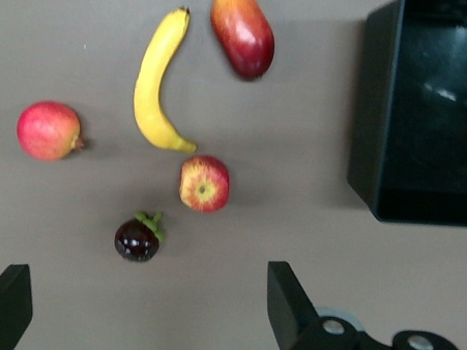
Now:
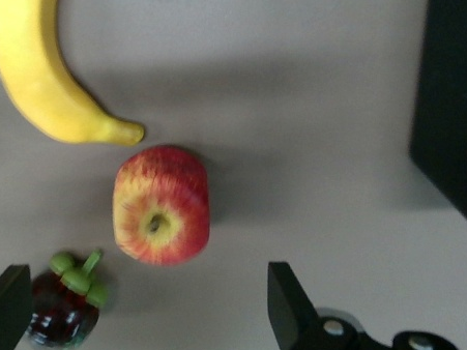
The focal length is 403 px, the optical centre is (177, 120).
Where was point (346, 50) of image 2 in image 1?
[302, 115]
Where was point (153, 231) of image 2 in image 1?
[201, 192]
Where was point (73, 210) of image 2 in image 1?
[150, 188]
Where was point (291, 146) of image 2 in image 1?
[272, 163]
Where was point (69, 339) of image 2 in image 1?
[143, 255]
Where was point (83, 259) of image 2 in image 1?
[151, 216]
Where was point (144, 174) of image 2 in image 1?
[200, 163]
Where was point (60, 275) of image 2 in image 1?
[141, 221]
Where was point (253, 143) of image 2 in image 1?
[252, 159]
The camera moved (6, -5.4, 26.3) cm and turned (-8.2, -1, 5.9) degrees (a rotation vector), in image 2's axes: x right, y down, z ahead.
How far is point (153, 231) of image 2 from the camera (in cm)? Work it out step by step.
Same point in image 1: (201, 192)
Lens distortion: small
With the camera's turn undone = (201, 192) rotated by (8.2, 1, -5.9) degrees = (212, 131)
Disparity in y = 131 - 231 = -100 px
Pixels from centre = 131 - 120 = 11 px
Depth = (focal length · move down - pixels from centre · move ahead) / disparity = (403 · (-5.4) - 11 · 26.3) / (-100) = (-2176.2 - 289.3) / (-100) = -2465.5 / (-100) = 24.7 cm
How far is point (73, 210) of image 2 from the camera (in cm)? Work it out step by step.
Same point in image 1: (150, 188)
Lens distortion: small
With the camera's turn undone = (150, 188) rotated by (8.2, 1, -5.9) degrees = (161, 132)
Disparity in x = 161 - 73 = 88 px
Pixels from centre = 161 - 177 = -16 px
Depth = (focal length · move right - pixels from centre · move ahead) / disparity = (403 · 6 - (-16) · 26.3) / 88 = (2418 - (-420.8)) / 88 = 2838.8 / 88 = 32.3 cm
